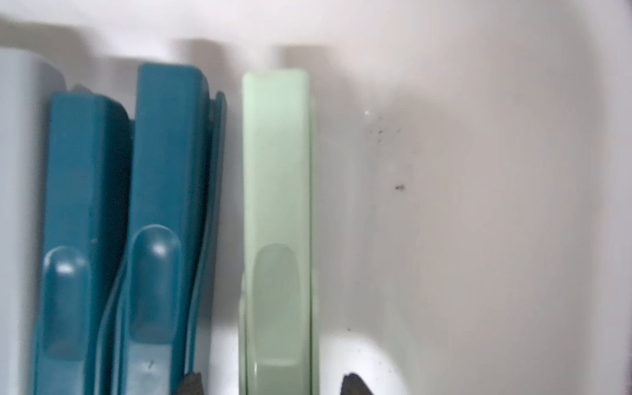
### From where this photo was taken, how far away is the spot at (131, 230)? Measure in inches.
It's roughly 3.4 inches from the lens.

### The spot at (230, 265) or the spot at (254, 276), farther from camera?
The farther one is the spot at (230, 265).

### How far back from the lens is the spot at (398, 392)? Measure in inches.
Around 4.8 inches.

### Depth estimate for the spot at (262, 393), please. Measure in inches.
3.5 inches from the camera.

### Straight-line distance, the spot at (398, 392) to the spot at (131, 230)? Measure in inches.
Roughly 4.5 inches.

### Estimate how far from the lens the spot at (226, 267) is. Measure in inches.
The spot at (226, 267) sits about 4.7 inches away.

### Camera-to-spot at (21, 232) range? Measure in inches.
Roughly 3.2 inches.

